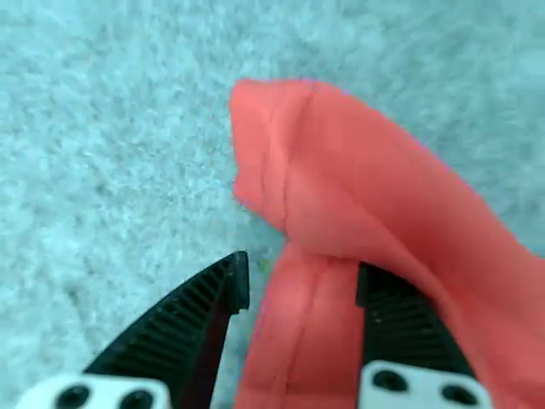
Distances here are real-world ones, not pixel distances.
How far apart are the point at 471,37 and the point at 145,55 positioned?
0.317 feet

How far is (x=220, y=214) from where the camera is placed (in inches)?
4.86

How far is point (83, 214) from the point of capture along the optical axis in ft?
0.398

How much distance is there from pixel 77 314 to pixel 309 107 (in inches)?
3.97

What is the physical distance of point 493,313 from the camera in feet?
0.444

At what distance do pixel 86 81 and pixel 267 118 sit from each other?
0.174 feet

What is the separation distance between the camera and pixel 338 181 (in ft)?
0.393

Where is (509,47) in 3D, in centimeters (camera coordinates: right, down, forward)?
(7.6, -4.7, 11.9)

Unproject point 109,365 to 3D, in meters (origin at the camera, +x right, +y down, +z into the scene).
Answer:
(-0.032, 0.034, 0.081)

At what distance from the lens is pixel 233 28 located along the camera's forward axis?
0.363 ft

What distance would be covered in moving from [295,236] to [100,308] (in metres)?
0.069

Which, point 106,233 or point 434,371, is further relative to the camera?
point 106,233

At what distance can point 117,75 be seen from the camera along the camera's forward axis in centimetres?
11.2

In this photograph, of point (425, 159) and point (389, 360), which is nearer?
point (389, 360)

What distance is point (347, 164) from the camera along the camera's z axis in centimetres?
11.9

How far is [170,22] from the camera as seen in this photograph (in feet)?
0.358

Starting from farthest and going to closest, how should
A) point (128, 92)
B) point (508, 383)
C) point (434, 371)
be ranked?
point (508, 383), point (128, 92), point (434, 371)

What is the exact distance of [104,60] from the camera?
0.111 meters

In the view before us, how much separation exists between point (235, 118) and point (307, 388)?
0.295ft

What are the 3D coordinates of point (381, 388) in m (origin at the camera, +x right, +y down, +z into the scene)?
(0.023, 0.036, 0.074)

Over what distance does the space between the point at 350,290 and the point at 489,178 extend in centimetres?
5.9

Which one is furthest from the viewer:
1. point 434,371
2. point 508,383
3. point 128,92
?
point 508,383
